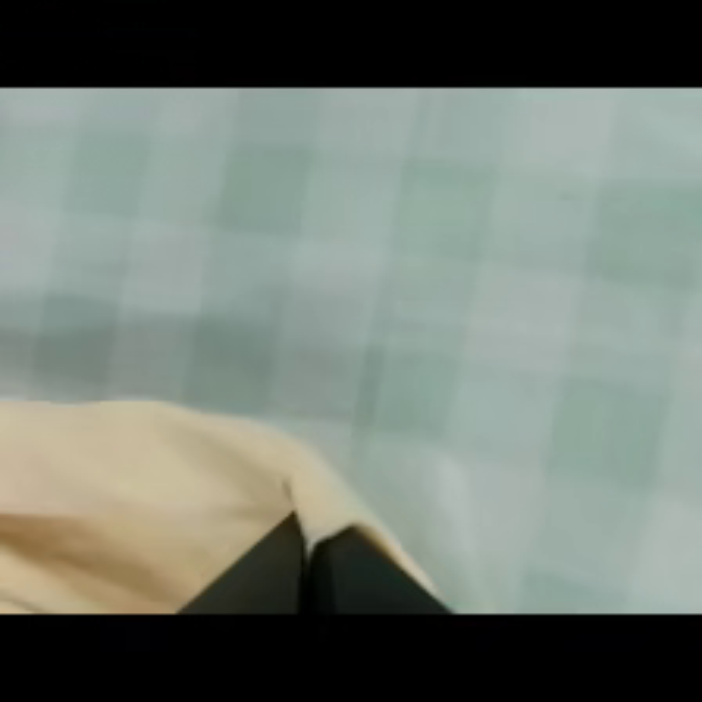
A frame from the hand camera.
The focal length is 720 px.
The depth of point (32, 271) is 34.3 cm.
Point (565, 565) sits 27.7 cm from the camera.
The camera is separated from point (111, 305) by 33.2 cm.
Seen from the camera, point (139, 336) lies at a depth of 32.7 cm.
Of point (51, 352) and point (553, 192), the one in front from the camera's view is point (553, 192).
